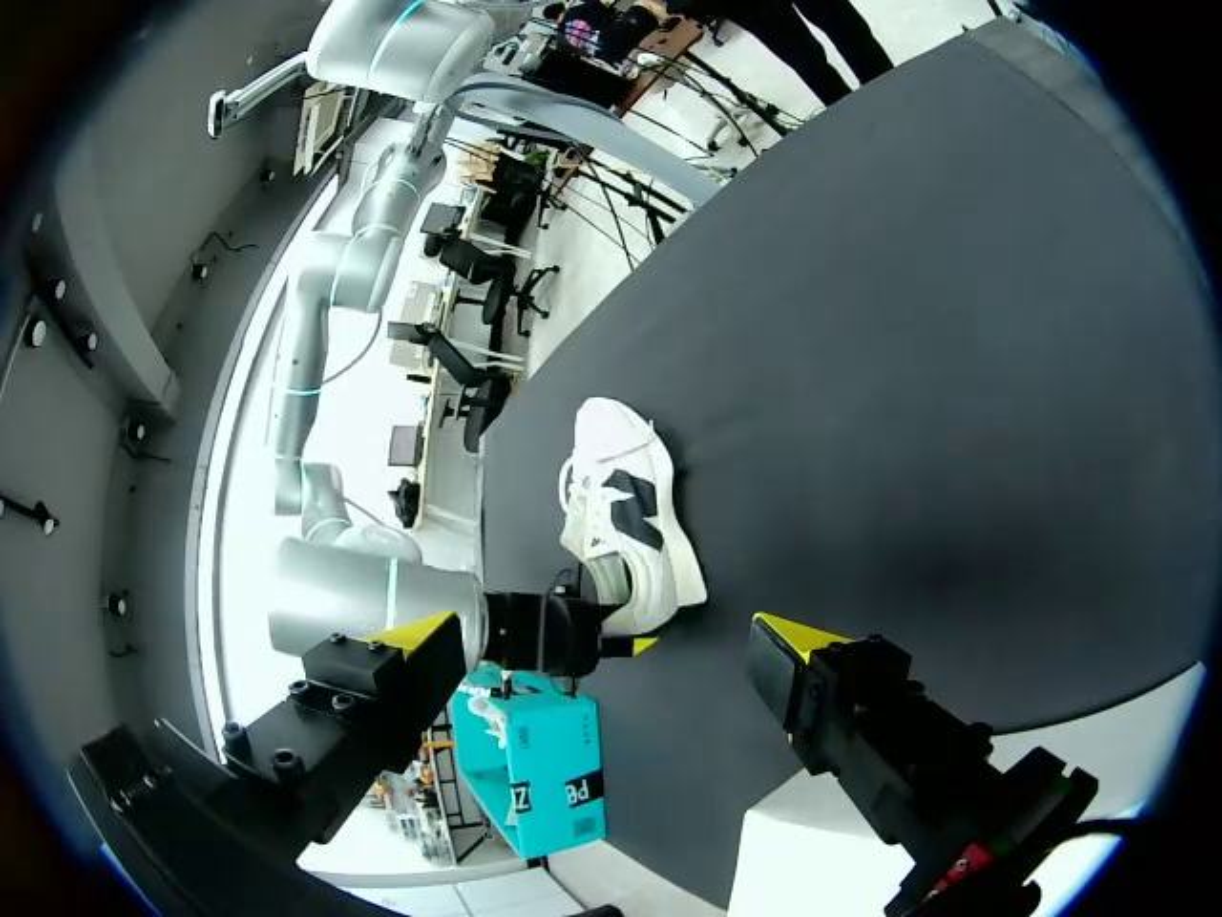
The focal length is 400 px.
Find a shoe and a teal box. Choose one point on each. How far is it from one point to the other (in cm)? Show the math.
Shoe: at (625, 533), depth ~ 41.7 cm
Teal box: at (537, 784), depth ~ 46.3 cm
Offset in the image plane ~ 42.4 cm
Depth offset = 46.3 - 41.7 = 4.6 cm
Total distance = sqrt(offset in the image plane**2 + depth offset**2) = sqrt(42.4**2 + 4.6**2) = 42.6 cm
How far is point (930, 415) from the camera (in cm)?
24.3
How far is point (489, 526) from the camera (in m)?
1.10
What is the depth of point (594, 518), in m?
0.44
